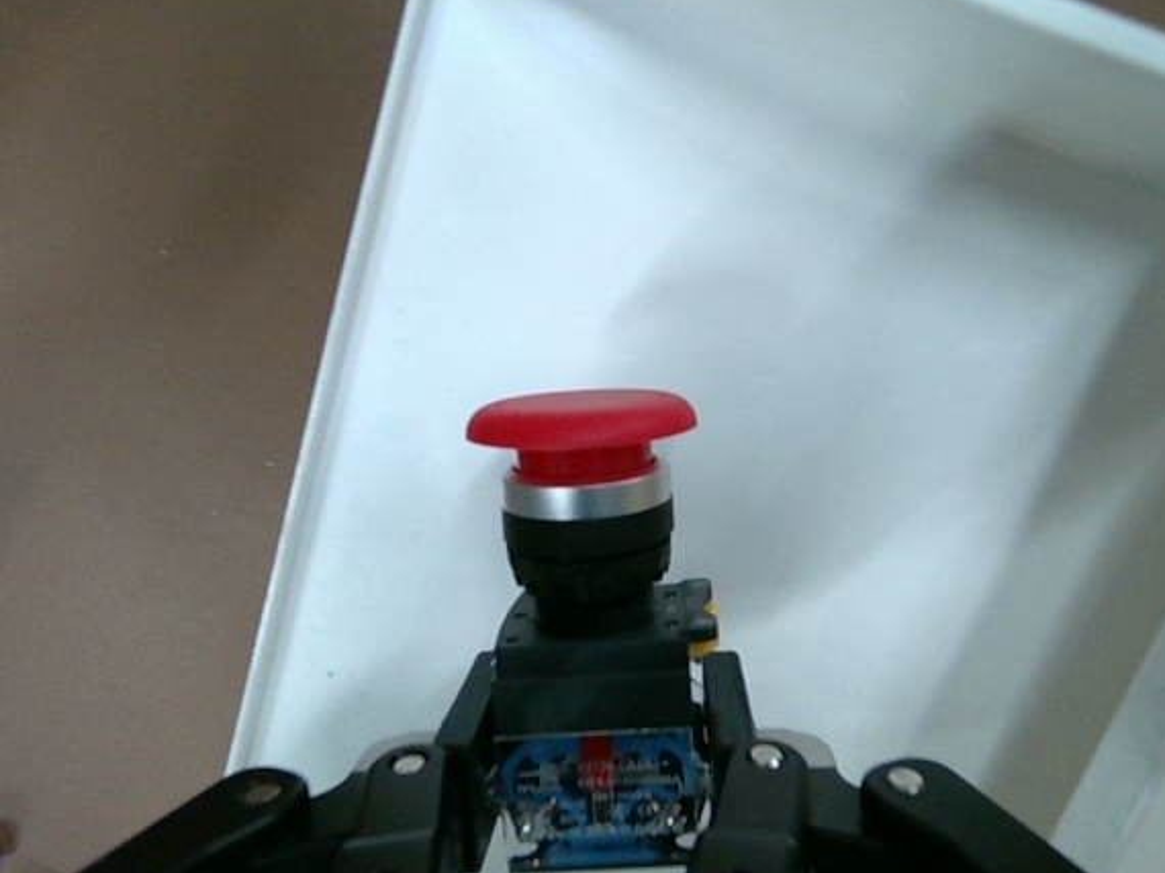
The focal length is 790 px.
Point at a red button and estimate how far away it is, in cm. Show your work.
Pixel: (575, 436)
Opposite edges: (477, 442), (675, 434)
Size in the image = √((675 − 477)² + (442 − 434)²) = 198 px
True size ≈ 3.4 cm
Distance = focal length × true size / size in the image = 790 × 3.4 / 198 = 13.6 cm
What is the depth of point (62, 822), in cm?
38.9
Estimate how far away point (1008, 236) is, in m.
0.172
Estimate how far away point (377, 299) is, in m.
0.169
